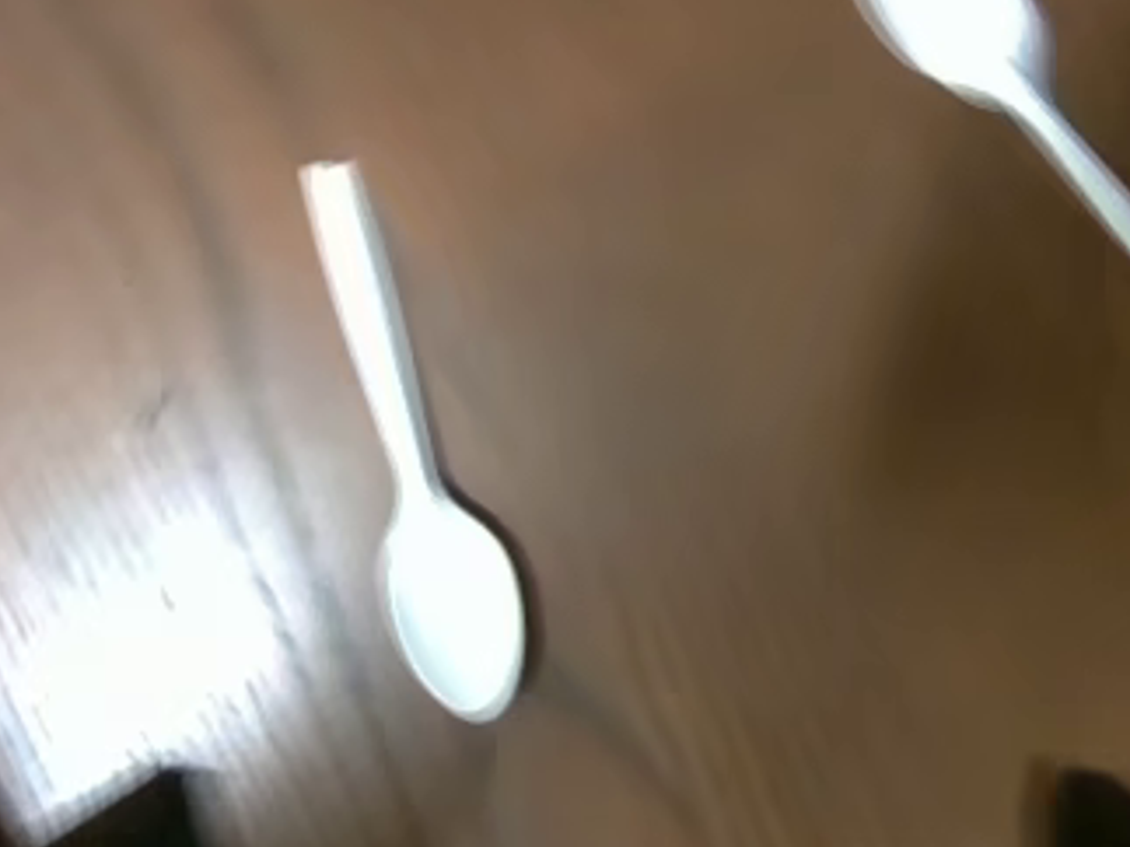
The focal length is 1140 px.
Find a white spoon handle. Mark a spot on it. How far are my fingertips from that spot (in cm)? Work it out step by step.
Where the fingertips would meet: pixel (609, 829), depth ≈ 9.5 cm
White spoon handle: pixel (348, 236), depth ≈ 33.9 cm
Ahead = object depth - fingertip depth = 33.9 - 9.5 = 24.4 cm
Right of the fingertips ≈ -8.0 cm
Down from the fingertips ≈ -9.1 cm
Distance = sqrt(ahead^2 + right^2 + down^2) = sqrt(24.4^2 + (-8.0)^2 + (-9.1)^2) = 27.2 cm
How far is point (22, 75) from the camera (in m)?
0.34
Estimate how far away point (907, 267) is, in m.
0.35
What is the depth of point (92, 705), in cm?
34.3
